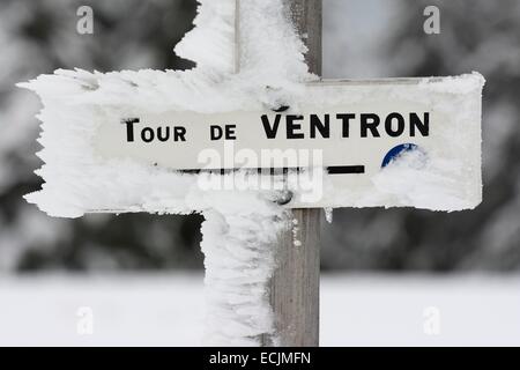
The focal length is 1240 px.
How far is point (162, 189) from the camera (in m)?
1.21
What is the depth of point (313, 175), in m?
1.20
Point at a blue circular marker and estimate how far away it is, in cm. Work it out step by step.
Location: (398, 153)
Edges: (381, 163), (414, 143)
Size in pixels = sqrt((414 - 381)^2 + (163 - 143)^2) = 39 px
Real size ≈ 3.7 cm
Distance = focal length * real size / size in pixels = 1240 * 3.7 / 39 = 117.6 cm
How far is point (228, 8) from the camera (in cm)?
120.8
